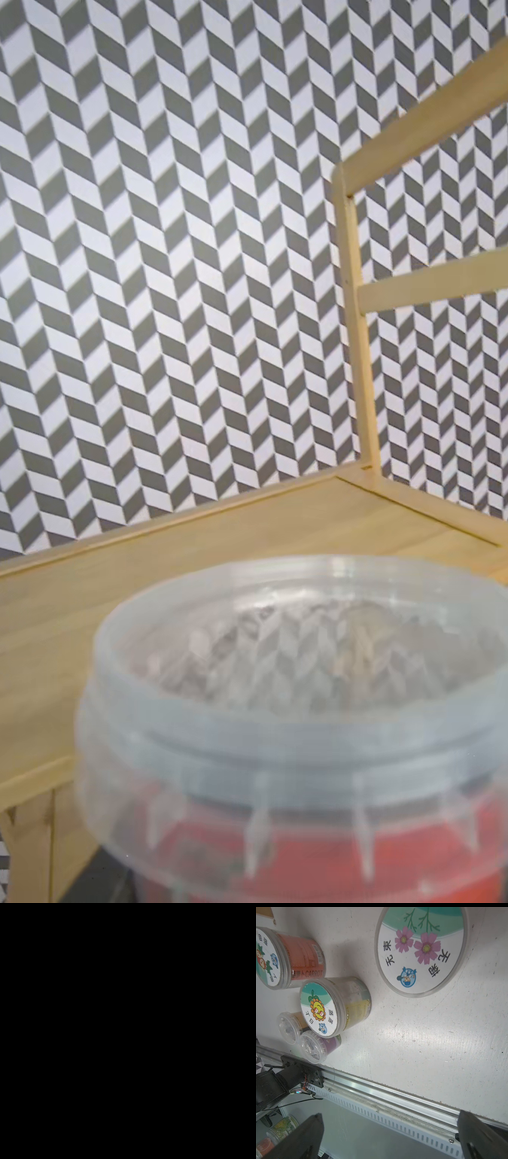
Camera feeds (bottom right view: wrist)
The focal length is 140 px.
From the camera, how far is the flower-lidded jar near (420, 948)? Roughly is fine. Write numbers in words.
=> twelve centimetres
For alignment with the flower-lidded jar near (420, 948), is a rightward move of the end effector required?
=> yep
